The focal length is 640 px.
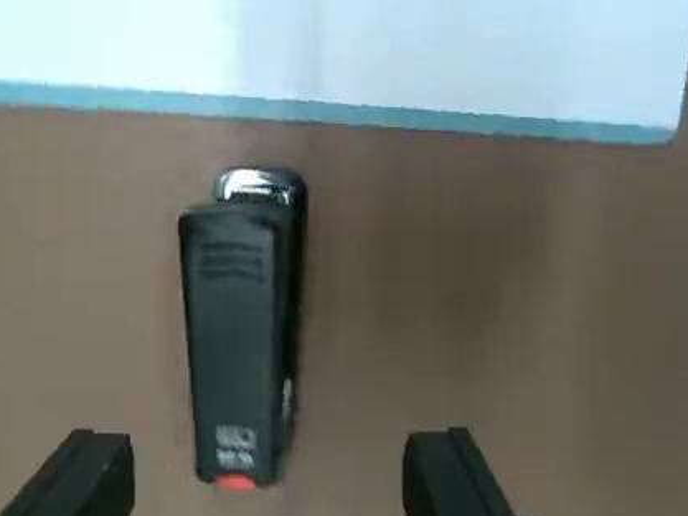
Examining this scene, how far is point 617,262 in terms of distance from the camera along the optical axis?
287mm

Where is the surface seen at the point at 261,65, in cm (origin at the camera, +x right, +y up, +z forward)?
(-3.4, 8.0, 26.1)

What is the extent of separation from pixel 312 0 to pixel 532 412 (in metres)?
0.208

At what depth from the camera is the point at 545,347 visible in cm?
29.4

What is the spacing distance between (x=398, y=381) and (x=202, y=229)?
0.138 metres

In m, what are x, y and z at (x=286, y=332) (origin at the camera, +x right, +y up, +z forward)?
(-0.021, -0.027, 0.234)

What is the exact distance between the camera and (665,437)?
1.004ft

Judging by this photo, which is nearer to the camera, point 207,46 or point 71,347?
point 207,46

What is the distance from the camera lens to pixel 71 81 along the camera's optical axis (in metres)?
0.259

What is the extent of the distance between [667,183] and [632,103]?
39 mm

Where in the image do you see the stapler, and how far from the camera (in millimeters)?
(241, 330), 213 millimeters

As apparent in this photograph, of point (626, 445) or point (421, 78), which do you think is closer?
point (421, 78)

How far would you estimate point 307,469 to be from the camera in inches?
11.95

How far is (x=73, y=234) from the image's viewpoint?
27.5 cm

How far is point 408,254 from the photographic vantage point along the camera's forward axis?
28.3 centimetres

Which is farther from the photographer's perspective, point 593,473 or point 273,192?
point 593,473

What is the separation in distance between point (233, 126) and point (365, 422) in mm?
148

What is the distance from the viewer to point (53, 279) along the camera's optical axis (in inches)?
11.00
